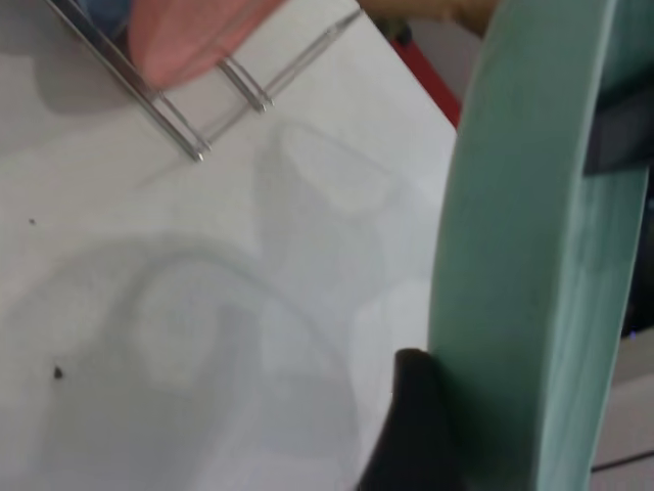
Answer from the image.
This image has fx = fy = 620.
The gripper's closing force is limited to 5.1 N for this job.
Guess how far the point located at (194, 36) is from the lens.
0.288 metres
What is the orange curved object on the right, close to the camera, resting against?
It's pale green, not orange; a black gripper part touches it.
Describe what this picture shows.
A blurry close-up shows a pale green curved object at a black gripper part, above a white surface with shadows, dark specks and a metal wire rack holding something pink.
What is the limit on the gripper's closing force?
The closing force is limited to 5.1 N.
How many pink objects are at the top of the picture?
One
